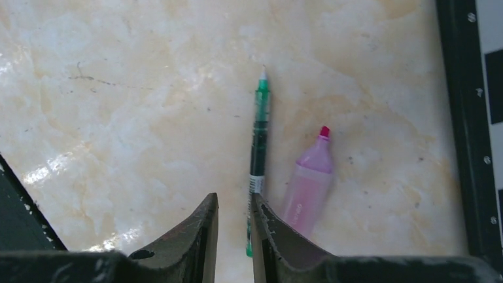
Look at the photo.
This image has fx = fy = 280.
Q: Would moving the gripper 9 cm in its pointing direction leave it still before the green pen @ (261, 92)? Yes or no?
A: no
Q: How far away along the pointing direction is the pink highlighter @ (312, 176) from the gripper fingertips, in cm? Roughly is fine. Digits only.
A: 2
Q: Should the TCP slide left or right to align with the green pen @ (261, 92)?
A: right
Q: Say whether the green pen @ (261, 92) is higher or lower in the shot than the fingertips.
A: higher
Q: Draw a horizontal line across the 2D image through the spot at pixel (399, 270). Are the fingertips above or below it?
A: above
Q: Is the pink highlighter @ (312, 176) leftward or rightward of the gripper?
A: right
